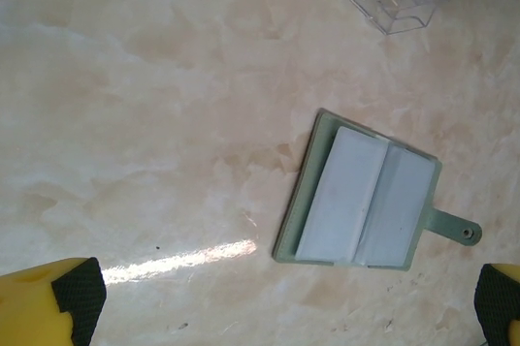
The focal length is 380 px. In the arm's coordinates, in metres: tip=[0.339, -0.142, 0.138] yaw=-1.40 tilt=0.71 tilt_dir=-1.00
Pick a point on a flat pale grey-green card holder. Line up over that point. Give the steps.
Flat pale grey-green card holder: at (361, 197)
Going straight down, the gripper lands at: (135, 170)
Offset right in the picture ~ 0.157 m
Offset up in the picture ~ -0.044 m
Picture right, in the arm's axes = (cos(yaw), sin(yaw)) = (cos(-1.40), sin(-1.40)) = (0.170, -0.985)
Picture up, in the arm's axes = (-sin(yaw), cos(yaw)) = (0.985, 0.170)
Move = offset right * picture right + offset up * picture up = 0.157 * (0.170, -0.985) + (-0.044) * (0.985, 0.170) = (-0.017, -0.162) m
Target = tip + move = (0.339, -0.142) + (-0.017, -0.162) = (0.322, -0.304) m
Distance to move = sqrt((-0.017)**2 + (-0.162)**2) = 0.163 m
Already lined up (within 0.02 m)? 0.163 >= 0.02, so no
